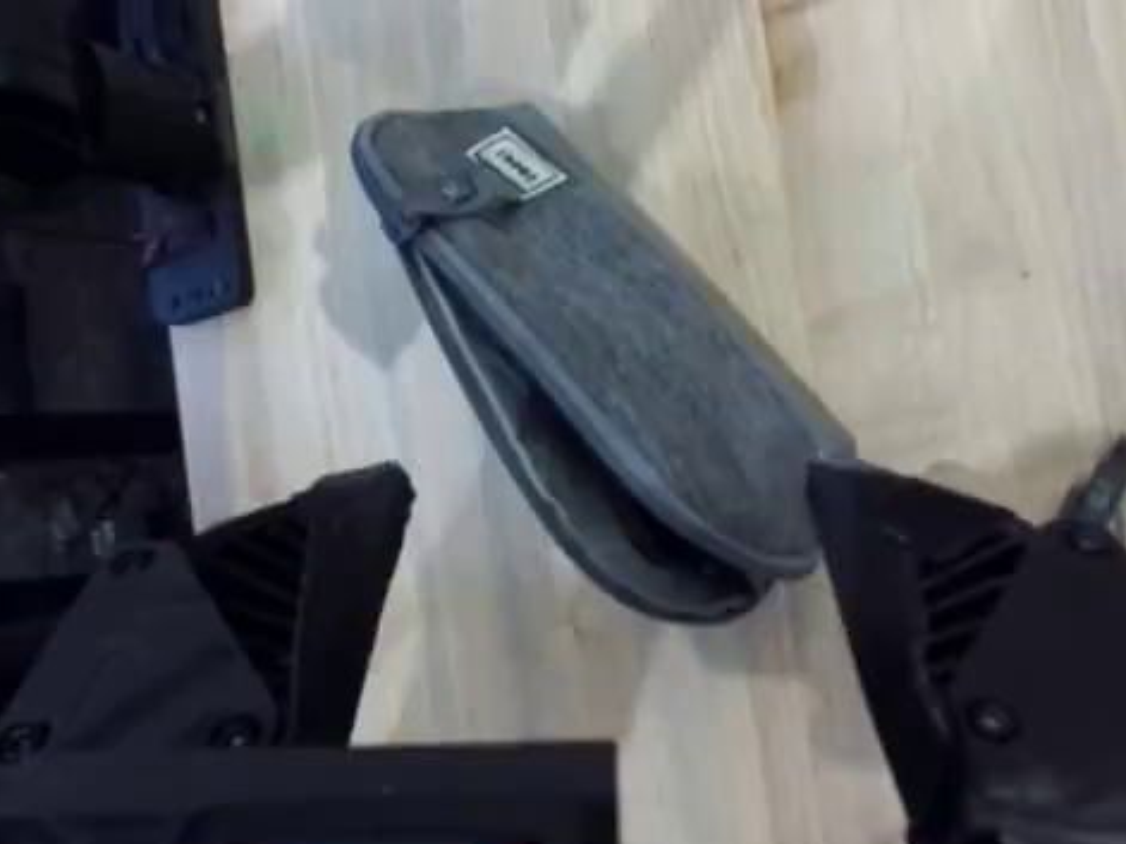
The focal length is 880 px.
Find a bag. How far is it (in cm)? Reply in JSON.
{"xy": [617, 335], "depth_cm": 28.0}
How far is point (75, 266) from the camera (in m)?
1.94
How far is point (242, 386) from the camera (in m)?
0.47
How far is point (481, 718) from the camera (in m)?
0.40
